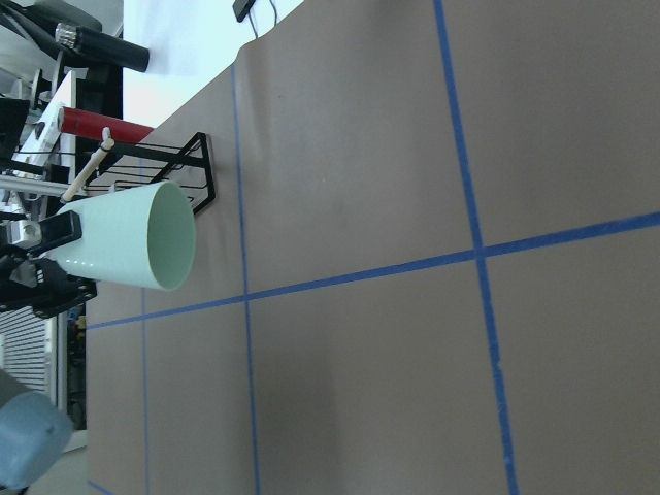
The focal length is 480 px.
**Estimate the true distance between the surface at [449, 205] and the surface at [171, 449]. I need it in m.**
0.729 m.

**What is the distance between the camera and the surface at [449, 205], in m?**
0.479 m.

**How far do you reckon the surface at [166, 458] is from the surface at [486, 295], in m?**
0.748 m.

